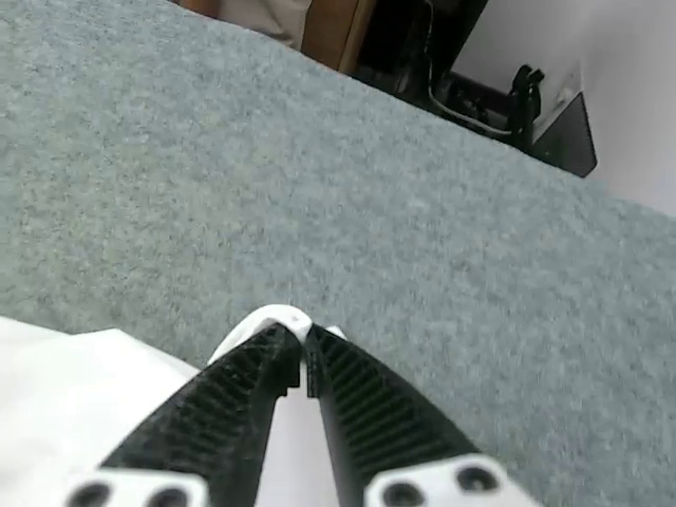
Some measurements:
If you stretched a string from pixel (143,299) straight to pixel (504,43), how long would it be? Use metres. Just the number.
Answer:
1.235
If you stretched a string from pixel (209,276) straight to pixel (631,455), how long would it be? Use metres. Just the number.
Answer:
0.253
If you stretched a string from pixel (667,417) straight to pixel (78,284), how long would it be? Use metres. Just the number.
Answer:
0.340
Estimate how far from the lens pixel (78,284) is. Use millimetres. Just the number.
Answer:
257
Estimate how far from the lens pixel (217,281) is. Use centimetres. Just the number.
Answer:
27.2
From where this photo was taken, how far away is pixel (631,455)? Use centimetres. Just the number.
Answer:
26.2
